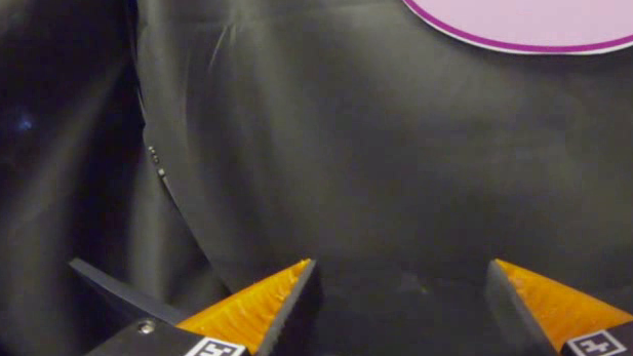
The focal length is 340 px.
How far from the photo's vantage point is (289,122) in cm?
26.1

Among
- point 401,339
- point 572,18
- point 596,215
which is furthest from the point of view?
point 401,339

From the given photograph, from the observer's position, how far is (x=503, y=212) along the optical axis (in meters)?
0.222

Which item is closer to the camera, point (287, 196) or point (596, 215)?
point (596, 215)

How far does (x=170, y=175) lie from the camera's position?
0.308 m

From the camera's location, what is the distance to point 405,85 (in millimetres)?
215

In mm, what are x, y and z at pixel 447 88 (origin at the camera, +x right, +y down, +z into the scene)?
(86, -68, 202)

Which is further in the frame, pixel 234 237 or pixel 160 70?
pixel 234 237

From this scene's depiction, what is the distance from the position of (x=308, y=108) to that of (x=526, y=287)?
203mm

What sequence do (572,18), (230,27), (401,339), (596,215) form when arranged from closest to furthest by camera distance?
(572,18) < (596,215) < (230,27) < (401,339)

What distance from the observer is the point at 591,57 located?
5.72 inches

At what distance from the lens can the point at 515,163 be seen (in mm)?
202

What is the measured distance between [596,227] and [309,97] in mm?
254

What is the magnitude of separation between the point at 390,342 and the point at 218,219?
227mm

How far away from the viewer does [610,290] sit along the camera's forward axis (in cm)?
20.0

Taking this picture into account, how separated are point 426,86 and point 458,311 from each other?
239 millimetres

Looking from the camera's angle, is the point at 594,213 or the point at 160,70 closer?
the point at 594,213

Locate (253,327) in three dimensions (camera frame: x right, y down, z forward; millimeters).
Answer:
(-24, 58, 103)

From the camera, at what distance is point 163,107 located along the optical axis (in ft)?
0.909

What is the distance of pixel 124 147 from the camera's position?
0.301 meters

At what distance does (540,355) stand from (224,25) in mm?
299

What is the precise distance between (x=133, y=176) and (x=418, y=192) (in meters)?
0.277

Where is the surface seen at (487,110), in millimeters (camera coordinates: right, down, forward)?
(112, -50, 196)
